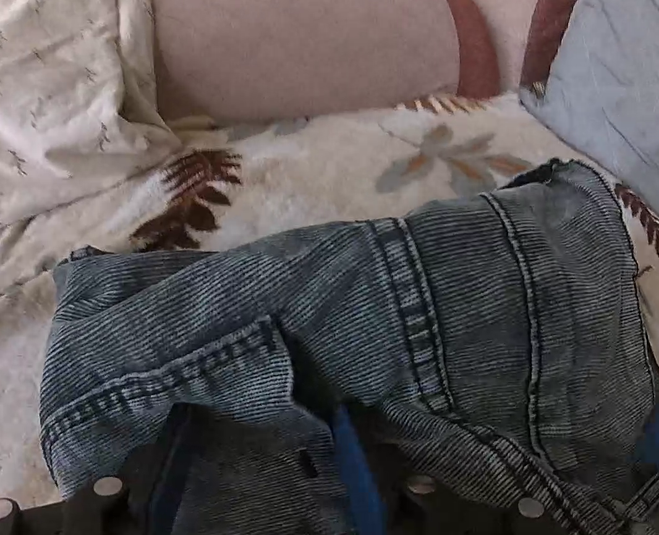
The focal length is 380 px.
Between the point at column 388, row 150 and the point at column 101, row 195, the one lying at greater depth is the point at column 388, row 150.
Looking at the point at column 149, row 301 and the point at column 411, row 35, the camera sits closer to the point at column 149, row 301.
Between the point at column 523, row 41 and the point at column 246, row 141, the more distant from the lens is the point at column 523, row 41.
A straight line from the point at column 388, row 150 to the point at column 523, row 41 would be 347 mm long.
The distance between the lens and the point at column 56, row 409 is 89 mm.
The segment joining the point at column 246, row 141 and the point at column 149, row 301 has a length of 228 mm.
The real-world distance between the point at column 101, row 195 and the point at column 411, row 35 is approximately 352 mm.
